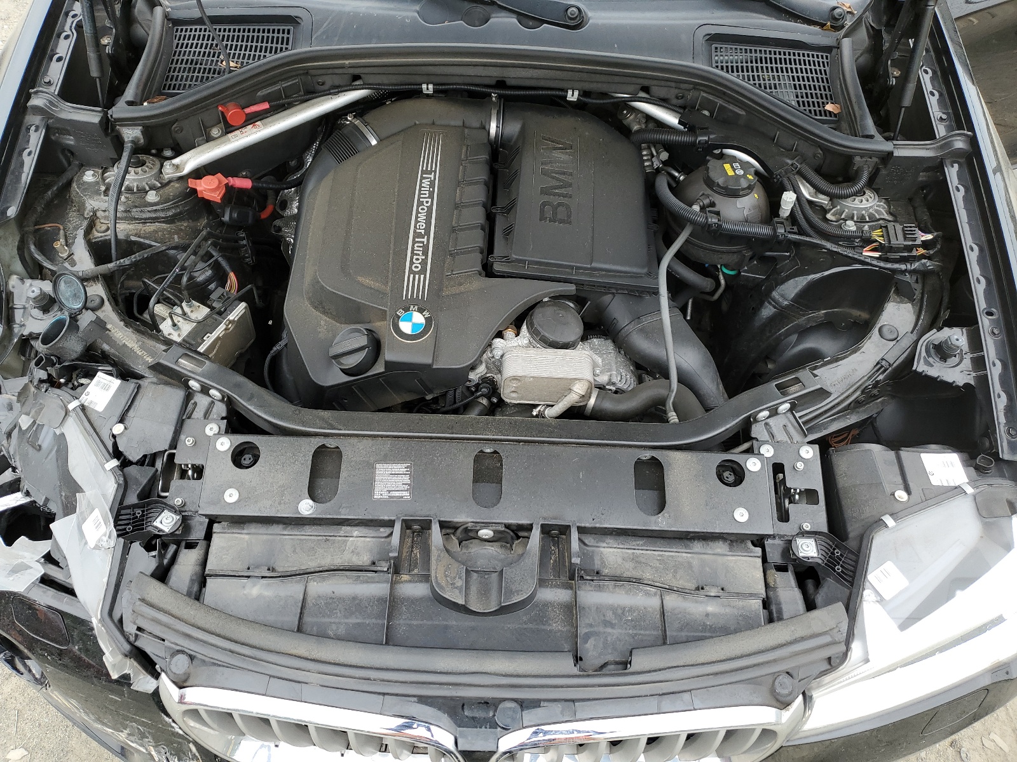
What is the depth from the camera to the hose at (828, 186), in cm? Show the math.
Edge pixels: (796, 171), (870, 172)
True size across the line of sight: about 12.6 cm
Size in pixels = sqrt((870 - 796)^2 + (172 - 171)^2) = 74 px
Focal length: about 760 px
Depth = focal length * true size / size in pixels = 760 * 12.6 / 74 = 129.4 cm
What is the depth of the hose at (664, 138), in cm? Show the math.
Edge pixels: (630, 135), (708, 139)
True size across the line of sight: about 13.5 cm
Size in pixels = sqrt((708 - 630)^2 + (139 - 135)^2) = 78 px
Depth = focal length * true size / size in pixels = 760 * 13.5 / 78 = 131.5 cm
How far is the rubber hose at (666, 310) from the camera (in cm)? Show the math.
Edge pixels: (685, 226), (670, 423)
True size across the line of sight: about 29.8 cm
Size in pixels = sqrt((685 - 670)^2 + (423 - 226)^2) = 198 px
Depth = focal length * true size / size in pixels = 760 * 29.8 / 198 = 114.4 cm
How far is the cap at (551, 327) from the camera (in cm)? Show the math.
Edge pixels: (526, 324), (583, 324)
True size across the line of sight: about 8.8 cm
Size in pixels = 583 - 526 = 57 px
Depth = focal length * true size / size in pixels = 760 * 8.8 / 57 = 117.3 cm
